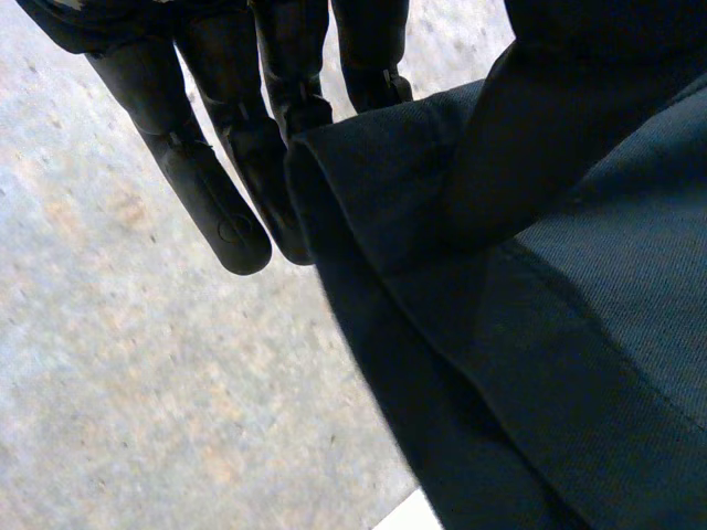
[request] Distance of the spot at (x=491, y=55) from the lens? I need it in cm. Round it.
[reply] 57 centimeters.
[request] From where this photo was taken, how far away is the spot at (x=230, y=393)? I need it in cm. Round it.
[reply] 43 centimeters.
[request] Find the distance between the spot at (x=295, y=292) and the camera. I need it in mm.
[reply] 459 millimeters.
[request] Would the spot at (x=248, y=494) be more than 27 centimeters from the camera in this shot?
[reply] Yes.
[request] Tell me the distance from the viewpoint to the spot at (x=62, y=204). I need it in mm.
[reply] 414 millimeters.
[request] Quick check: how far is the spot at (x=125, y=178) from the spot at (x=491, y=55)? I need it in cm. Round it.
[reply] 48 centimeters.
